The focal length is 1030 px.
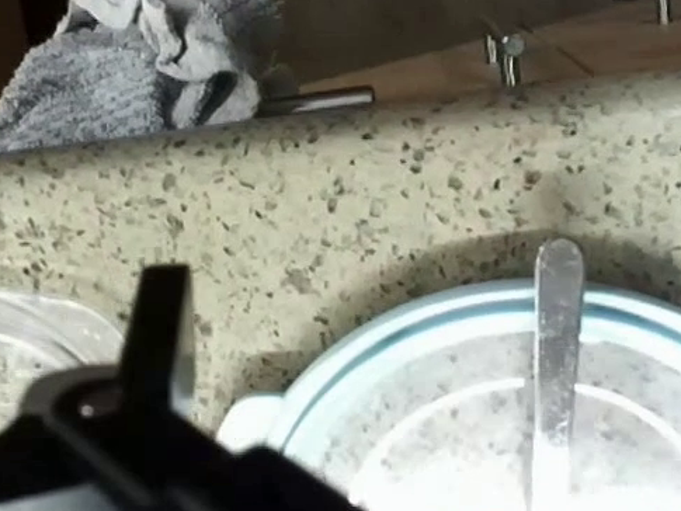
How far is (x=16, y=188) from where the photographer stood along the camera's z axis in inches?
12.24

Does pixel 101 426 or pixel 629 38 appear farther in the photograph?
pixel 629 38

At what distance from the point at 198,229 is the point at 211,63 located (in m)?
0.078

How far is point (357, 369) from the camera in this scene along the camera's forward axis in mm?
305

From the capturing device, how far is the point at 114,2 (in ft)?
1.286

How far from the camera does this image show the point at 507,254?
30.3cm

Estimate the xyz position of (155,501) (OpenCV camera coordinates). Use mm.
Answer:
(-17, 23, 95)

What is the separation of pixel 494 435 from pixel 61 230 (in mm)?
145

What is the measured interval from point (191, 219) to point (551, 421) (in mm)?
122

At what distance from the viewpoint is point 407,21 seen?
1110 millimetres

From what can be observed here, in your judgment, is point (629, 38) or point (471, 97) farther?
point (629, 38)

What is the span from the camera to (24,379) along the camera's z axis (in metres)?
0.326

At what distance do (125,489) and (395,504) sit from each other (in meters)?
0.227

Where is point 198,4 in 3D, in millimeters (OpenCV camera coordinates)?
(-51, -91, 366)

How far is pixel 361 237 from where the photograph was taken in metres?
0.305

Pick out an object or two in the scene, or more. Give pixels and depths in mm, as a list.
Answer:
- towel [97, 83]: 380 mm

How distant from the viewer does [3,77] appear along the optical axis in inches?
39.41

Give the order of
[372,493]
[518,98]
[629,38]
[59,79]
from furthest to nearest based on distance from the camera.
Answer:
[629,38] → [59,79] → [372,493] → [518,98]
